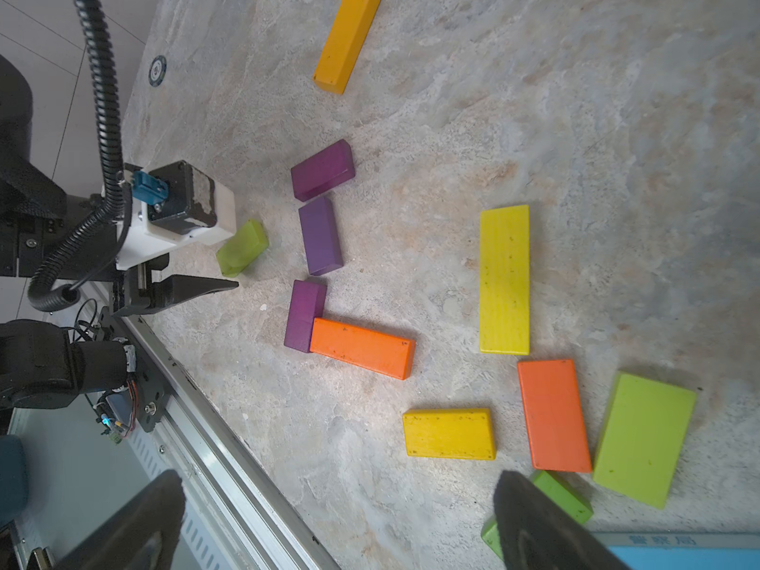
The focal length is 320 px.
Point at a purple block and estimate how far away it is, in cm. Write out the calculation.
Position in the image: (328, 169)
Edge pixels: (293, 185), (352, 156)
Apparent size = sqrt((352 - 293)^2 + (185 - 156)^2) = 66 px
Physical size: about 6.4 cm
Distance from the camera = focal length * physical size / apparent size = 320 * 6.4 / 66 = 31.0 cm
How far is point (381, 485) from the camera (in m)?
0.264
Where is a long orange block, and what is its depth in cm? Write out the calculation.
Position in the image: (375, 351)
Edge pixels: (357, 365), (366, 329)
Apparent size = sqrt((366 - 357)^2 + (365 - 329)^2) = 37 px
Physical size: about 2.9 cm
Distance from the camera = focal length * physical size / apparent size = 320 * 2.9 / 37 = 25.1 cm
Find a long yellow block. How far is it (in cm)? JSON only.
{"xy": [354, 18], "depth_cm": 28.1}
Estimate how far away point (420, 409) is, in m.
0.250
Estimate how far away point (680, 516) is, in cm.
17.4
